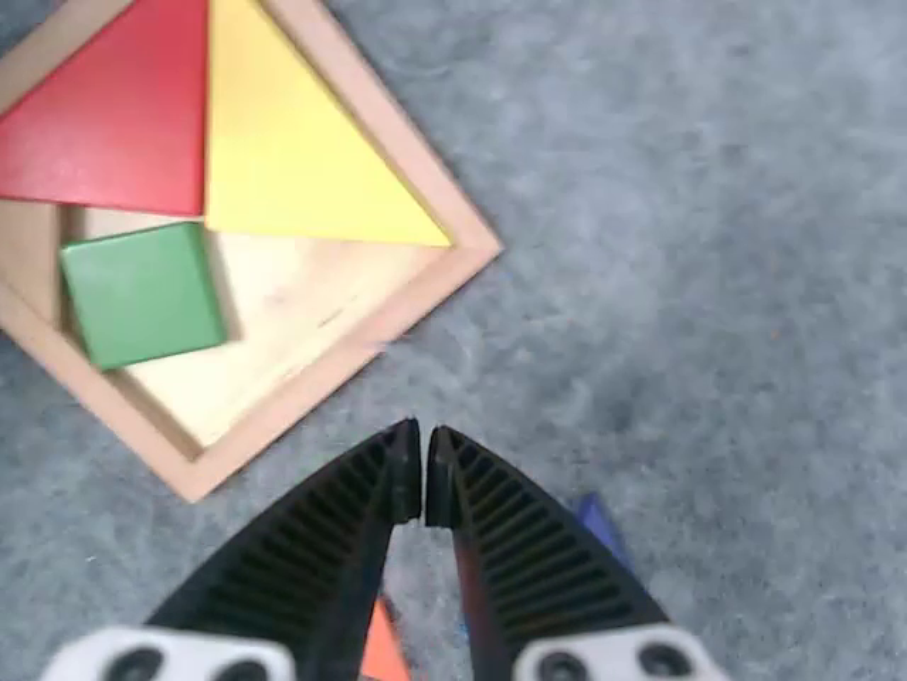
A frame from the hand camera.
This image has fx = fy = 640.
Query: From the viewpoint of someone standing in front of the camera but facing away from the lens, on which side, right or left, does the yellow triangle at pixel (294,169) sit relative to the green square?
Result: Right
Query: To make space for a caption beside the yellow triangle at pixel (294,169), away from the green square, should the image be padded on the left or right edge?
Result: Right
